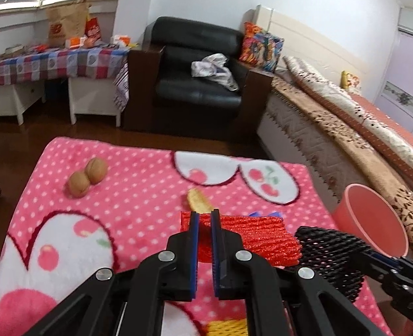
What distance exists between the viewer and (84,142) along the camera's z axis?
30.3 centimetres

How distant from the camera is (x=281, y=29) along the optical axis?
4.712 ft

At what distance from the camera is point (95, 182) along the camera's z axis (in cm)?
26.2

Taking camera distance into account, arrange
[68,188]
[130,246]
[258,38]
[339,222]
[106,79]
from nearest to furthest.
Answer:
1. [130,246]
2. [68,188]
3. [339,222]
4. [106,79]
5. [258,38]

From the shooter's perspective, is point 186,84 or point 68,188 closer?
point 68,188

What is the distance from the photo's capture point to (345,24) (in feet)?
4.78

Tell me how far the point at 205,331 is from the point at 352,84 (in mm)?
2555

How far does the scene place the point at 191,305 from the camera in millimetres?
176

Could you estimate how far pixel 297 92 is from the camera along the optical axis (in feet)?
3.88

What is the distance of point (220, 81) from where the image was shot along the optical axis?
127.0 centimetres

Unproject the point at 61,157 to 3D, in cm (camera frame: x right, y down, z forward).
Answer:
(-23.9, -1.7, 27.1)

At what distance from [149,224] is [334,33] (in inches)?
99.38

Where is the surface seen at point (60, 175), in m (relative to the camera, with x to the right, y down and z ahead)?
(-0.220, 0.012, 0.248)

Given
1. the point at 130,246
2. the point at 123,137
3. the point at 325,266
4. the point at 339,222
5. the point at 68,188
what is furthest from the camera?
the point at 123,137

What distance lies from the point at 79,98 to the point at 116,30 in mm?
712

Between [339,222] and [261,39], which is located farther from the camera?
[261,39]

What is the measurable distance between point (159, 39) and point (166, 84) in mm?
567

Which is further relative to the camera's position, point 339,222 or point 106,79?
point 106,79

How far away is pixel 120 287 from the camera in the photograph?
65 mm

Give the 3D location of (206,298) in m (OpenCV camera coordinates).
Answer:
(0.000, 0.140, 0.185)

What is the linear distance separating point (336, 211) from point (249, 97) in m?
1.02

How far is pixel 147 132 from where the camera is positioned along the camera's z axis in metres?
1.28

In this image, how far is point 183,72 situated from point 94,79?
62.5 centimetres
